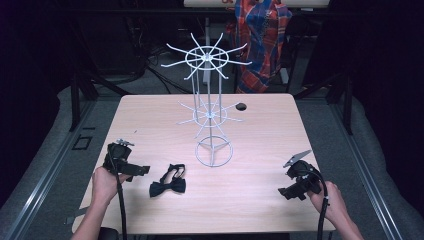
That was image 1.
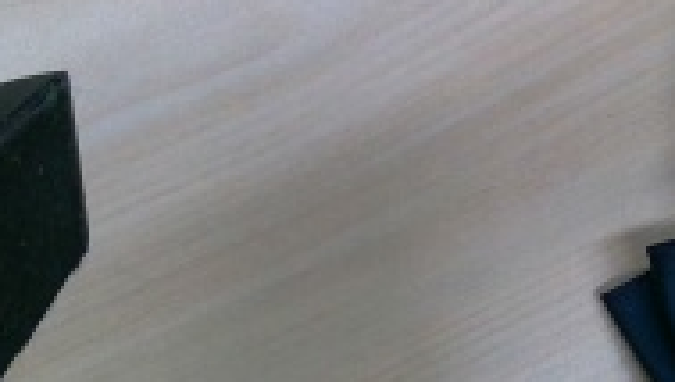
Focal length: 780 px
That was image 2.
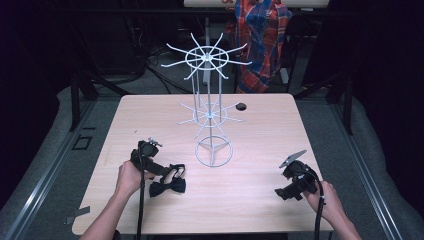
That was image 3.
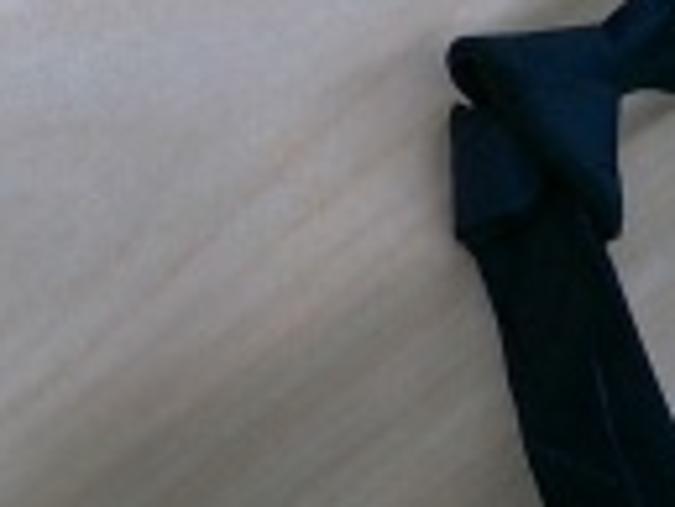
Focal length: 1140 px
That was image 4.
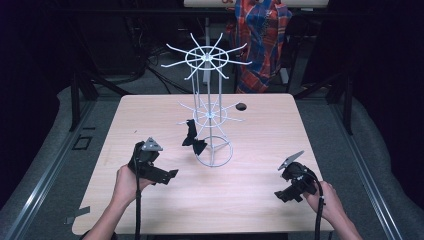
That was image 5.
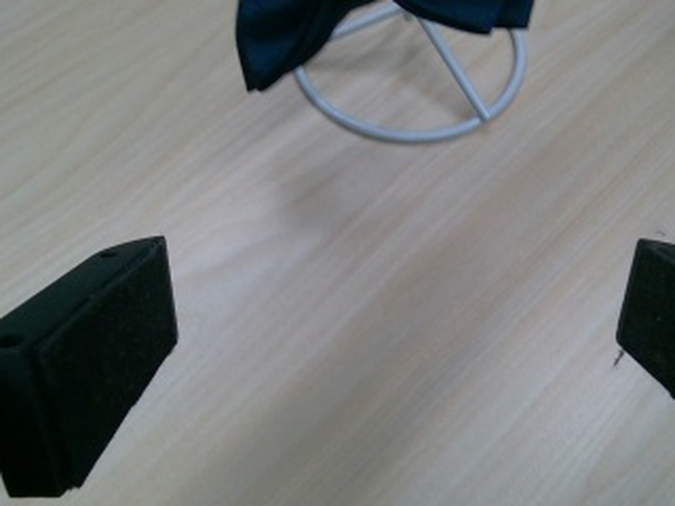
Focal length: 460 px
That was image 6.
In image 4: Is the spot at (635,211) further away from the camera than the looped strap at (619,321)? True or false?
true

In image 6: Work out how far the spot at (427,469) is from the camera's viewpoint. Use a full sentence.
Looking through the camera, the spot at (427,469) is about 7.3in away.

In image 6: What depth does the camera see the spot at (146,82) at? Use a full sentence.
The spot at (146,82) has a depth from the camera of 10.3in.

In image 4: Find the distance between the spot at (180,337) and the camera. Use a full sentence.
The image puts the spot at (180,337) at a depth of 5.3in.

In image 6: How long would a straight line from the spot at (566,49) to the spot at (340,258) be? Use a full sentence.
In the real scene, the spot at (566,49) and the spot at (340,258) are separated by 7.5in, point to point.

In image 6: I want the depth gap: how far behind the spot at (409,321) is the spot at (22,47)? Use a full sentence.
Seen from the camera, the spot at (22,47) lies further off than the spot at (409,321) by about 2.5in.

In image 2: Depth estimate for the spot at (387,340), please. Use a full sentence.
Along the camera's viewing axis, the spot at (387,340) is 6.3in out.

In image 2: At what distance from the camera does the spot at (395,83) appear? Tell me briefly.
The spot at (395,83) appears at a camera distance of 6.5in.

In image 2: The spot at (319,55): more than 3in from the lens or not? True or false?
true

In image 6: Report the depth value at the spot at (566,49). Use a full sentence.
The camera sees the spot at (566,49) at a depth of 10.5in.

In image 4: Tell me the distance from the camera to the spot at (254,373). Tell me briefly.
The camera is separated from the spot at (254,373) by 5.3in.

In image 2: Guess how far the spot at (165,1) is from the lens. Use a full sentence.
From where the picture was taken, the spot at (165,1) is about 6.5in away.

